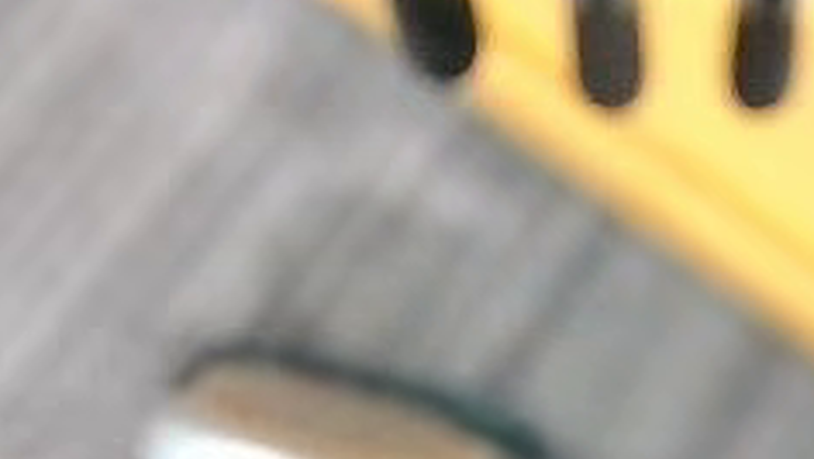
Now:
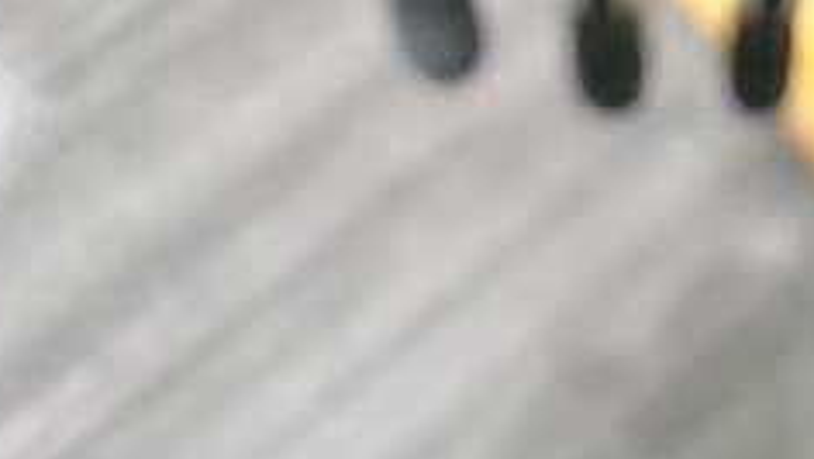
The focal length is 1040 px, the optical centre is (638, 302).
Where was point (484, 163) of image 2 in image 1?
out of view
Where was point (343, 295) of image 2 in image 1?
out of view
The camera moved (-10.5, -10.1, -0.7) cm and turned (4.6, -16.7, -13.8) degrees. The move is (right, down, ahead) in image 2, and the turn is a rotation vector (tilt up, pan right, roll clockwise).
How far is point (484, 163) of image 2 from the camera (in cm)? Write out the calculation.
In image 1: out of view, so can't triangulate
Estimated depth ≈ 64.0 cm
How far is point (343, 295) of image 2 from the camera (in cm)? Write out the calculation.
In image 1: out of view, so can't triangulate
Estimated depth ≈ 63.1 cm
